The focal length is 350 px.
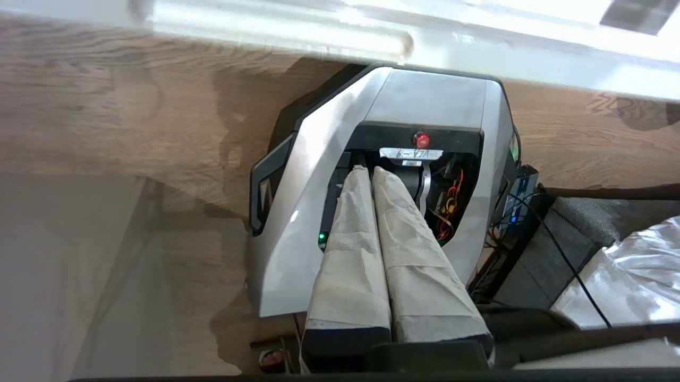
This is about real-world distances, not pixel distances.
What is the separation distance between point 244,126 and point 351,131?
0.321m

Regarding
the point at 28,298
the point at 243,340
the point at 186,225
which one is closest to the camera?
the point at 28,298

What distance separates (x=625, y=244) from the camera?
0.887 meters

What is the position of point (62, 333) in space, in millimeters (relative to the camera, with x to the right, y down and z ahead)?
(-356, 176, 438)

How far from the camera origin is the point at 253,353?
129.0 centimetres

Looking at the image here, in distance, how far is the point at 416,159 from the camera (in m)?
0.676

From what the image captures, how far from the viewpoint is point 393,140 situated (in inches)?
25.01

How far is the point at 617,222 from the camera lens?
97.2 centimetres

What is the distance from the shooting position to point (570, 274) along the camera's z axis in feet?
3.283

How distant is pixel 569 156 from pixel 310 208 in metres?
0.943

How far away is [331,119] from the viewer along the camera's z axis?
585mm

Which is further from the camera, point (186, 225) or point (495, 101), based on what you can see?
point (186, 225)

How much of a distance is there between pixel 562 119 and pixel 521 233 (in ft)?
1.285

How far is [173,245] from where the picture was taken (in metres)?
0.933

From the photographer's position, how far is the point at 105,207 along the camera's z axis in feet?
2.248

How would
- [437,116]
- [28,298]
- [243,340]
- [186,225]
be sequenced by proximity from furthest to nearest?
[243,340]
[186,225]
[437,116]
[28,298]

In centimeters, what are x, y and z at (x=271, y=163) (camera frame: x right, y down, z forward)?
(-12.5, -5.9, 62.2)

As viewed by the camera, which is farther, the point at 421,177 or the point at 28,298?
the point at 421,177

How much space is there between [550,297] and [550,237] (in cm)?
18.4

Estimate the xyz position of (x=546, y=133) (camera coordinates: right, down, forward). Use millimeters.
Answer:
(622, -191, 1036)

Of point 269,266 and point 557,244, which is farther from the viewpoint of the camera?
point 557,244

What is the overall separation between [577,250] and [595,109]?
16.85 inches

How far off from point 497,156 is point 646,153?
921 millimetres
